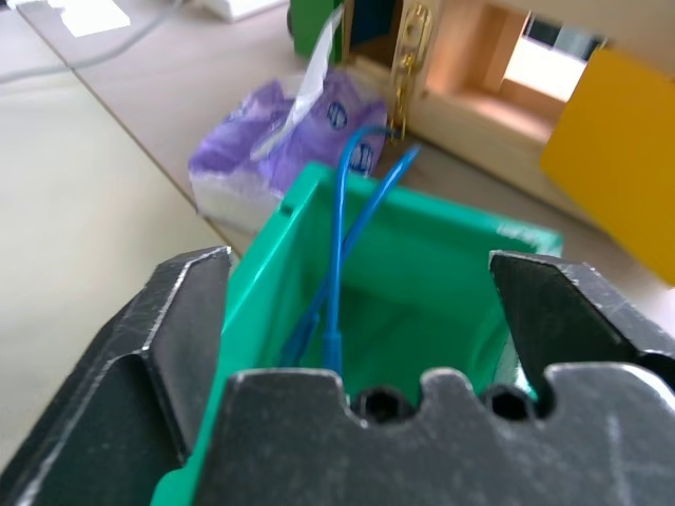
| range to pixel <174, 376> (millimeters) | 65 |
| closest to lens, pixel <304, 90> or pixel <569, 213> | pixel <304, 90> |
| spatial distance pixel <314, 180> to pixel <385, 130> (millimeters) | 120 |
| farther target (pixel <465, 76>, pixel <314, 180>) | pixel <465, 76> |
